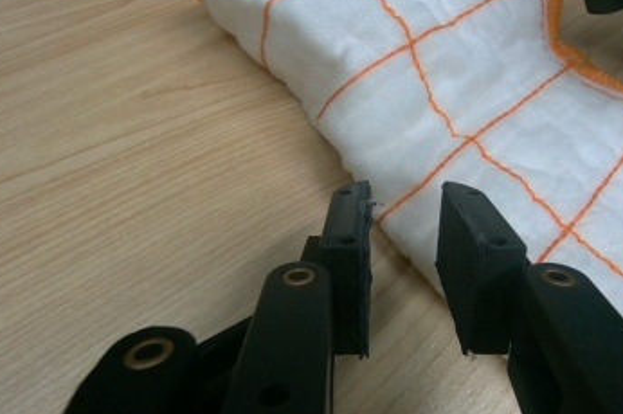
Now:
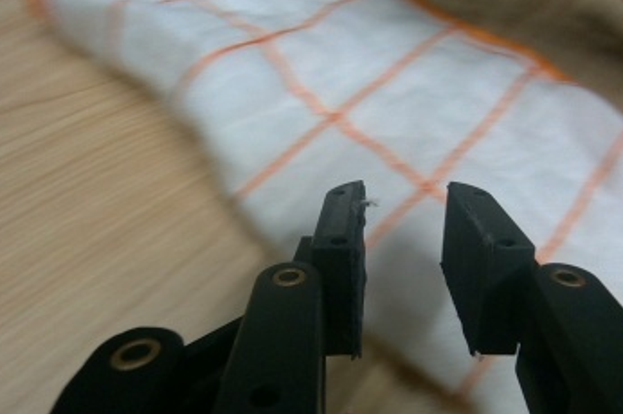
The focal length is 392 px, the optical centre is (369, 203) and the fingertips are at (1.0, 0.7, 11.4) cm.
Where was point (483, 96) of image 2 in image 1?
[611, 143]
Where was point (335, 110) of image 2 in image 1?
[473, 134]
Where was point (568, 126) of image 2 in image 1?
out of view
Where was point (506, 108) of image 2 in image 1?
out of view
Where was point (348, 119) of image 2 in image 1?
[485, 143]
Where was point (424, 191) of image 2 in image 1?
[566, 233]
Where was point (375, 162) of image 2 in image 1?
[516, 194]
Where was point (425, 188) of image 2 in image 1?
[567, 229]
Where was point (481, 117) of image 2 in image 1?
[611, 165]
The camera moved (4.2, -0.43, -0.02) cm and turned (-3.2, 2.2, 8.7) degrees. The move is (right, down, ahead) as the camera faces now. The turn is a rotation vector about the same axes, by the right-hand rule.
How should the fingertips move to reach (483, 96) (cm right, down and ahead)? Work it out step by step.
Match in image 1: (611, 143)
Lens distortion: small
Without the rotation = (611, 143) rotated by (3.2, -2.2, -8.7) degrees = (580, 87)
Parallax in x = 580 − 483 = 97 px
Pixels from centre = 580 − 369 = 211 px
Depth = (focal length × move right − pixels from centre × move ahead) / parallax = (392 × 4.2 − 211 × (-0.02)) / 97 = (1646.4 − (-4.22)) / 97 = 1650.62 / 97 = 17.0 cm
Right of the camera = (x − centre x) × depth / focal length = (483 − 369) × 17.0 / 392 = 4.9 cm
Down from the camera = (y − centre y) × depth / focal length = (96 − 203) × 17.0 / 392 = -4.6 cm
From the fingertips = (right, down, depth) − fingertips = (4.9, -4.6, 17.0) − (1.0, 0.7, 11.4) = (3.9, -5.3, 5.6) cm
Between the fingers? no
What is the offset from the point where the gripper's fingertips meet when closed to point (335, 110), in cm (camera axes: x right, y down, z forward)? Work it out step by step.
Match in image 1: (473, 134)
Lens distortion: small
Without the rotation = (473, 134) rotated by (3.2, -2.2, -8.7) degrees = (445, 98)
Parallax in x = 445 − 335 = 110 px
Pixels from centre = 445 − 369 = 76 px
Depth = (focal length × move right − pixels from centre × move ahead) / parallax = (392 × 4.2 − 76 × (-0.02)) / 110 = (1646.4 − (-1.52)) / 110 = 1647.92 / 110 = 15.0 cm
Right of the camera = (x − centre x) × depth / focal length = (335 − 369) × 15.0 / 392 = -1.3 cm
Down from the camera = (y − centre y) × depth / focal length = (110 − 203) × 15.0 / 392 = -3.6 cm
From the fingertips = (right, down, depth) − fingertips = (-1.3, -3.6, 15.0) − (1.0, 0.7, 11.4) = (-2.3, -4.3, 3.6) cm
Between the fingers? no
